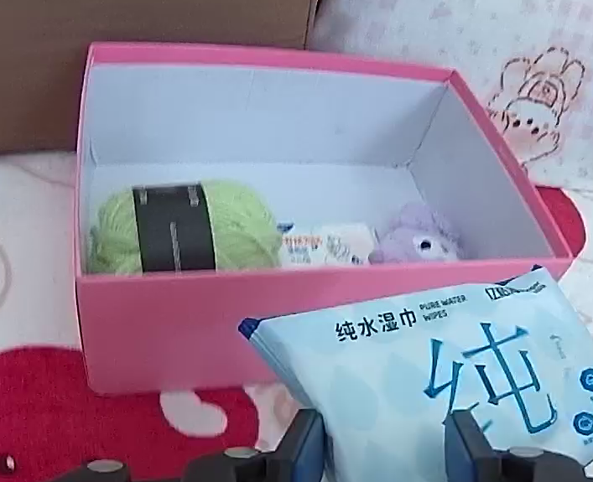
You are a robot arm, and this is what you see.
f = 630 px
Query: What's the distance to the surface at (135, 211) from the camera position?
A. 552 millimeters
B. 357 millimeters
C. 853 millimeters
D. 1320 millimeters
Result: B.
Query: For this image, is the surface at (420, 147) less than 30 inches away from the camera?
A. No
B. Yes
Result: B.
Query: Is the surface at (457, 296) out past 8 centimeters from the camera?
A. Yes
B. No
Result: A.
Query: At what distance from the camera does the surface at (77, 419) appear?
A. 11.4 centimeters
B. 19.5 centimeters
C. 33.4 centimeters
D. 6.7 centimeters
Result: C.
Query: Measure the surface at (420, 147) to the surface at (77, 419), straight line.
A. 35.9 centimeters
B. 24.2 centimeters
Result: A.
